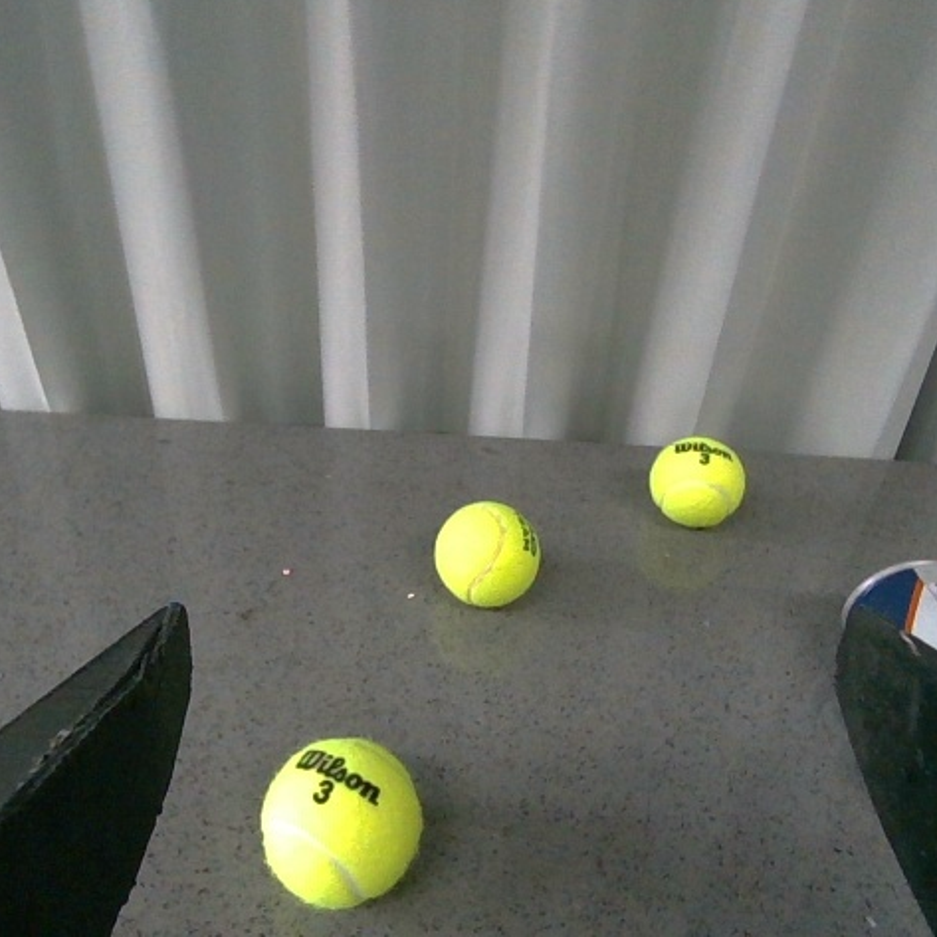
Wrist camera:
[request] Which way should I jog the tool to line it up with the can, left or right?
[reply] right
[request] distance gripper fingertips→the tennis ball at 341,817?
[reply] approx. 24.7 cm
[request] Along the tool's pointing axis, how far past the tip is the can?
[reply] approx. 19.6 cm
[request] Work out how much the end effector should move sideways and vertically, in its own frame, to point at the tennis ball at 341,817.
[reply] left 4.6 cm / down 20.7 cm
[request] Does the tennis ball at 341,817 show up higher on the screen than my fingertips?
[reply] no
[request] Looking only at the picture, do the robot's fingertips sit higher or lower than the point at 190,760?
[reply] higher
